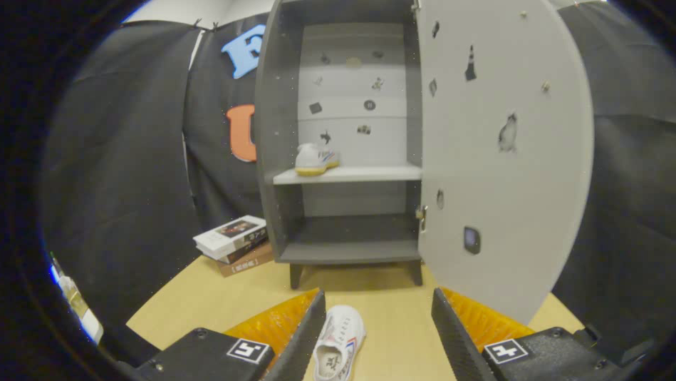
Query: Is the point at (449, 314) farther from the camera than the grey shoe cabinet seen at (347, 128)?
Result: No.
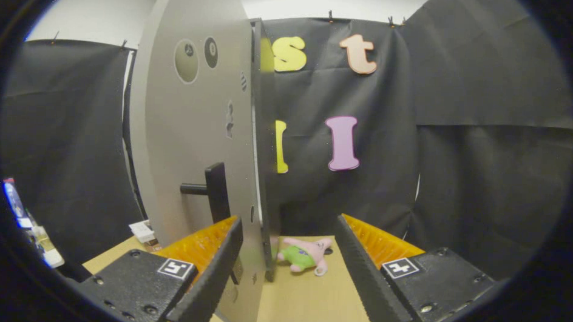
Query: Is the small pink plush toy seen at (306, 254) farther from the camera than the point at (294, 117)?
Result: No.
